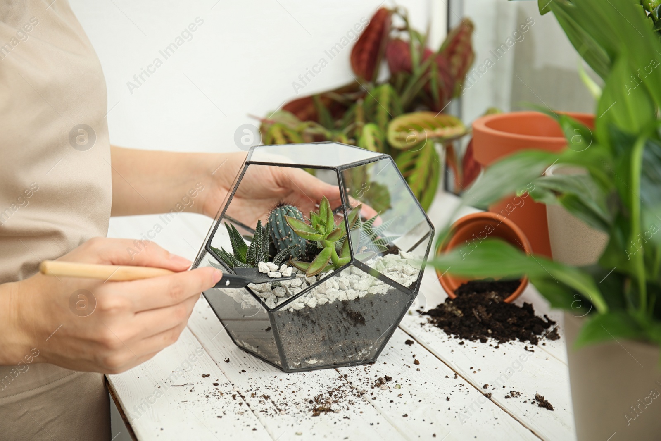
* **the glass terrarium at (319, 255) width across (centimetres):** 20.4
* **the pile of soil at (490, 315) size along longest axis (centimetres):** 13.1
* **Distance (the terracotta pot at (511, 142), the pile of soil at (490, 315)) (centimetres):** 18.1
